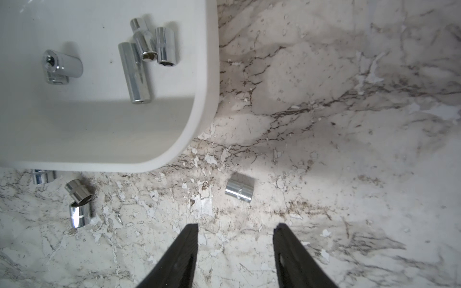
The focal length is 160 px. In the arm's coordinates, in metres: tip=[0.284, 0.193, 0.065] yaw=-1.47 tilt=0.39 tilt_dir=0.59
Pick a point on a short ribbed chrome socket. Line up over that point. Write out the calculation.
Short ribbed chrome socket: pixel (239, 191)
Going straight down, the gripper lands at: (242, 198)
Error right in the picture ≈ -0.002 m
Error up in the picture ≈ 0.006 m
Picture right, in the arm's axes = (cos(yaw), sin(yaw)) = (cos(-1.47), sin(-1.47)) = (0.101, -0.995)
Picture up, in the arm's axes = (-sin(yaw), cos(yaw)) = (0.995, 0.101)
Move = error right × picture right + error up × picture up = -0.002 × (0.101, -0.995) + 0.006 × (0.995, 0.101) = (0.006, 0.003) m
New position = tip + move = (0.284, 0.193) + (0.006, 0.003) = (0.290, 0.196) m
Distance to move = √(0.006² + 0.003²) = 0.007 m
Lined up to begin with (within 0.02 m)? 0.007 < 0.02, so yes
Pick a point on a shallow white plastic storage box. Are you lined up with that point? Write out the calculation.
Shallow white plastic storage box: pixel (208, 74)
Going straight down, the gripper lands at: (242, 198)
Error right in the picture ≈ -0.011 m
Error up in the picture ≈ 0.083 m
Picture right, in the arm's axes = (cos(yaw), sin(yaw)) = (cos(-1.47), sin(-1.47)) = (0.101, -0.995)
Picture up, in the arm's axes = (-sin(yaw), cos(yaw)) = (0.995, 0.101)
Move = error right × picture right + error up × picture up = -0.011 × (0.101, -0.995) + 0.083 × (0.995, 0.101) = (0.081, 0.019) m
New position = tip + move = (0.284, 0.193) + (0.081, 0.019) = (0.365, 0.212) m
Distance to move = √(0.081² + 0.019²) = 0.083 m
Lined up (within 0.02 m)? 0.083 ≥ 0.02, so no
